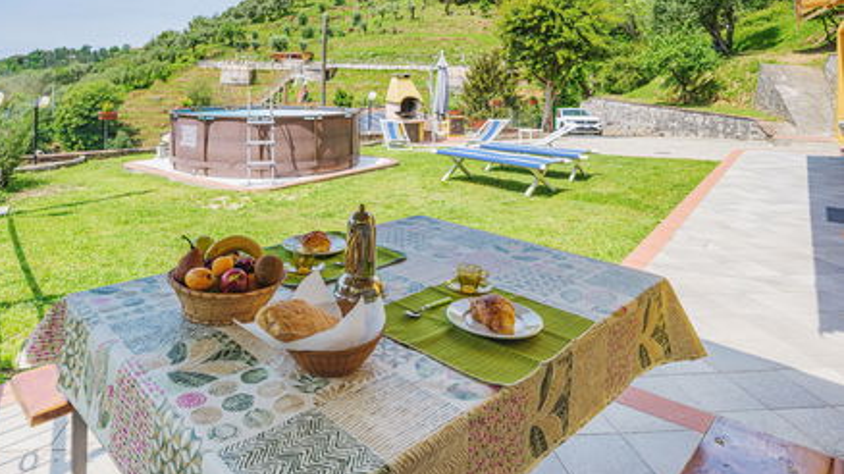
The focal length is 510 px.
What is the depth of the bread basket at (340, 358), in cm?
109.5
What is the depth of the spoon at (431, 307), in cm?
151.0
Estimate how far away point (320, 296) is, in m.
1.07
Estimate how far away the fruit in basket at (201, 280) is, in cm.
134.5
